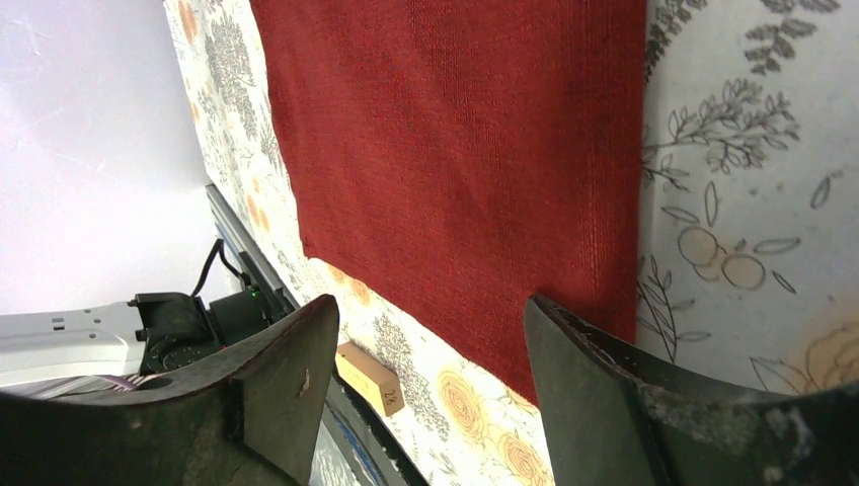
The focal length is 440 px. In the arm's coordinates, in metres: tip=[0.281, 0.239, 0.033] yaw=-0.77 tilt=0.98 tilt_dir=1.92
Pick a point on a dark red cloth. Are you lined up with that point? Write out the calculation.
Dark red cloth: at (457, 103)
Spot straight below the gripper: (492, 275)
Offset right in the image ~ -0.020 m
Offset up in the image ~ 0.060 m
Image right, in the arm's axes = (cos(yaw), sin(yaw)) = (cos(-0.77), sin(-0.77)) = (0.718, -0.696)
Image up, in the arm's axes = (-sin(yaw), cos(yaw)) = (0.696, 0.718)
Move = offset right * image right + offset up * image up = -0.020 * (0.718, -0.696) + 0.060 * (0.696, 0.718) = (0.027, 0.057) m
New position = tip + move = (0.281, 0.239) + (0.027, 0.057) = (0.308, 0.296) m
Length of the move = sqrt(0.027**2 + 0.057**2) = 0.063 m
Lined up (within 0.02 m)? 0.063 >= 0.02, so no
